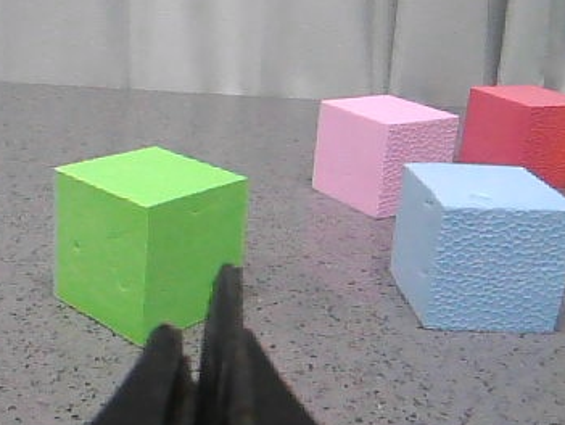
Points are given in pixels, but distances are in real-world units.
Operator: Distance, the spot at (x=321, y=173) to the spot at (x=256, y=293)? Reply in plain English.
Robot: The distance separating the spot at (x=321, y=173) and the spot at (x=256, y=293) is roughly 16.6 cm.
Operator: How far is the spot at (x=173, y=156) from where the picture was taken? Reply in plain English.
Robot: By my estimate, the spot at (x=173, y=156) is 36.2 cm from the camera.
Operator: I'd like to know the distance between the spot at (x=213, y=53) and the spot at (x=173, y=156). Reply in plain English.
Robot: The 3D distance between the spot at (x=213, y=53) and the spot at (x=173, y=156) comes to 44.3 cm.
Operator: How far off is the spot at (x=367, y=49) from whoever took this picture? Reply in plain English.
Robot: The spot at (x=367, y=49) is at a depth of 80.0 cm.
Operator: How far into the scene is the spot at (x=321, y=173), counting from the camera? Reply in plain English.
Robot: Measured from the camera, the spot at (x=321, y=173) is 52.5 cm away.
